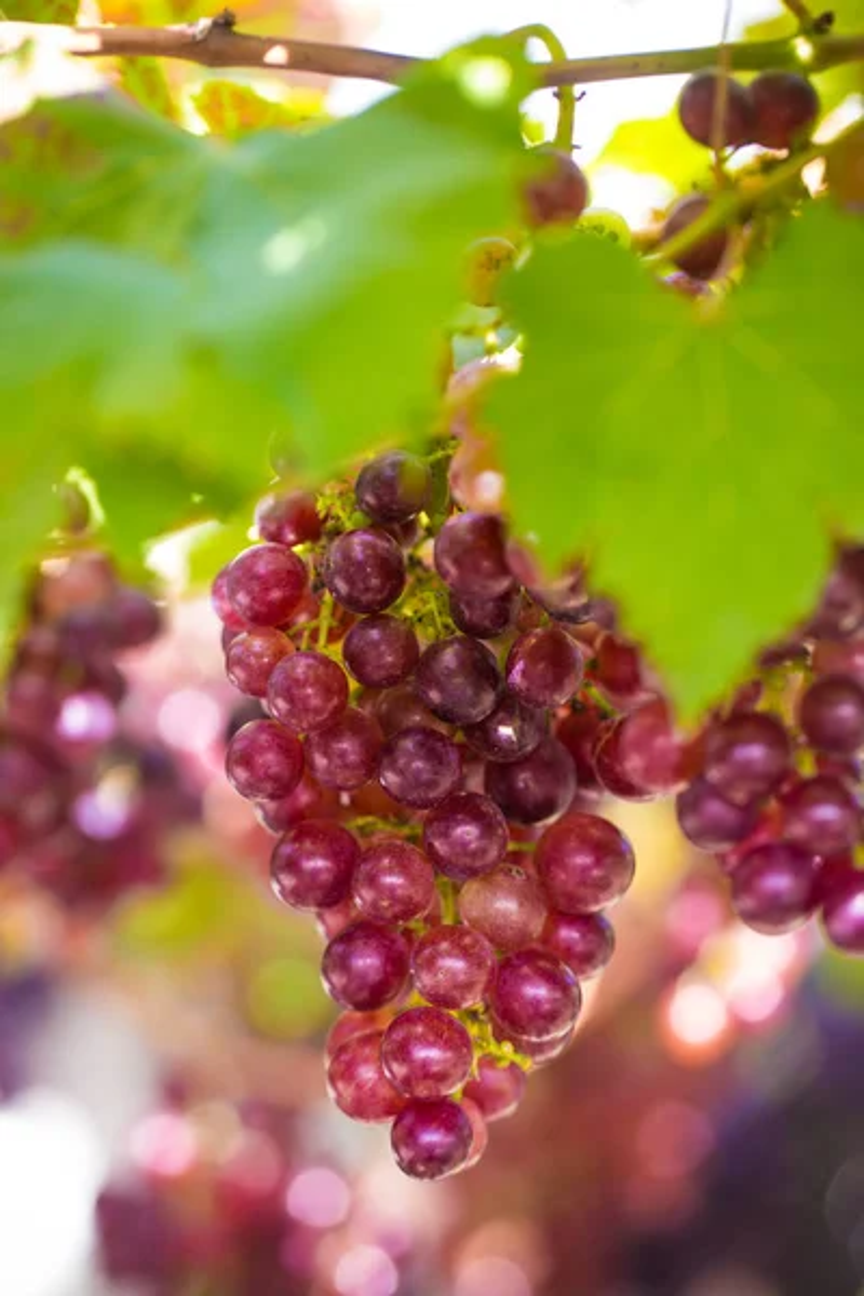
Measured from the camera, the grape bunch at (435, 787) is 15.9 inches away.
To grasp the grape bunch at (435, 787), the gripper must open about 3.6 inches.
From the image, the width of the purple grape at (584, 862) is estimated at 0.8 inches.
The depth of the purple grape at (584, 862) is 16.5 inches.
